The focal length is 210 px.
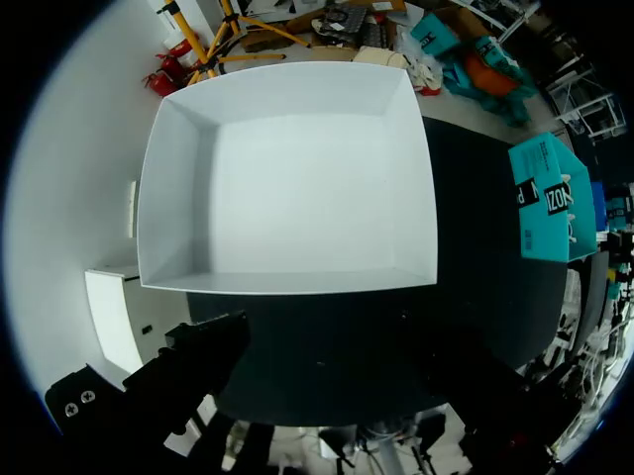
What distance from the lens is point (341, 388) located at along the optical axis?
348mm

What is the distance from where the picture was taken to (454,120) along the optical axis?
1.10m

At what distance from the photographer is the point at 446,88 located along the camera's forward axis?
1083 millimetres

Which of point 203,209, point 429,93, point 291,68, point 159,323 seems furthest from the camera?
point 429,93

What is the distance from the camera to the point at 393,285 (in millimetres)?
217

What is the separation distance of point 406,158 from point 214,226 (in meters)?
0.33

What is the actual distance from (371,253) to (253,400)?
0.41 metres

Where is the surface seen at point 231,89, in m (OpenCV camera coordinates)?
(-0.140, -0.236, 0.233)

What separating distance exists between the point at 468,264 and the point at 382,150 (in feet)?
0.92

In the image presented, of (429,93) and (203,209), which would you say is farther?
(429,93)

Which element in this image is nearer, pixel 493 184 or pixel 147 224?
pixel 147 224

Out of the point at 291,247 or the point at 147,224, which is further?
the point at 291,247

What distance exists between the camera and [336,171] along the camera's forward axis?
34.1 cm

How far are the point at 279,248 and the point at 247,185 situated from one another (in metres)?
0.13

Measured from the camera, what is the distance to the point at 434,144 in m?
0.34

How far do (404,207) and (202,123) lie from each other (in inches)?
15.84

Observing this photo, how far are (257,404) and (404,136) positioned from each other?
583 mm

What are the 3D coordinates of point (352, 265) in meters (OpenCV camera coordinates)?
(0.048, 0.037, 0.345)

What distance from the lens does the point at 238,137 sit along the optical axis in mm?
337

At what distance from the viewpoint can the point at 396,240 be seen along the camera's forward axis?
12.91 inches

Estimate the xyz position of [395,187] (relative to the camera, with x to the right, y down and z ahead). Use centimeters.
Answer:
(11.7, -9.0, 31.6)

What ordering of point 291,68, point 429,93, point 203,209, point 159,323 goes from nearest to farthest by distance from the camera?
point 291,68, point 203,209, point 159,323, point 429,93

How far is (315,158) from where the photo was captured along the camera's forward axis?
0.34 m
